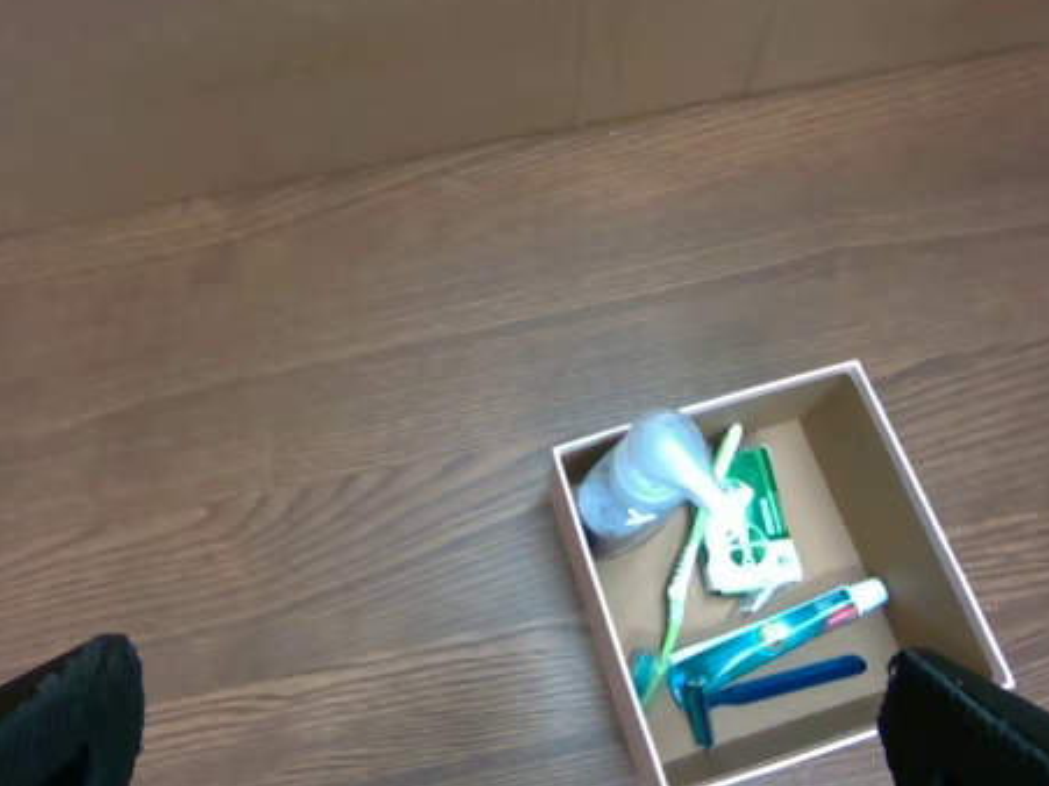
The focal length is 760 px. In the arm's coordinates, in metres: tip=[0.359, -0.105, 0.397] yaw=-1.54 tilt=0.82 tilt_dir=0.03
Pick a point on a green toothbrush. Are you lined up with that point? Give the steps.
Green toothbrush: at (680, 582)
Spot straight below the gripper: (515, 690)
Offset right in the picture: about 0.102 m
Offset up in the picture: about 0.063 m
Picture right, in the arm's axes = (cos(yaw), sin(yaw)) = (cos(-1.54), sin(-1.54)) = (0.031, -1.000)
Picture up, in the arm's axes = (-sin(yaw), cos(yaw)) = (1.000, 0.031)
Move = offset right * picture right + offset up * picture up = 0.102 * (0.031, -1.000) + 0.063 * (1.000, 0.031) = (0.066, -0.100) m
New position = tip + move = (0.359, -0.105) + (0.066, -0.100) = (0.425, -0.205) m
Length of the move = sqrt(0.066^2 + (-0.100)^2) = 0.120 m
Lined up (within 0.02 m)? 0.120 >= 0.02, so no
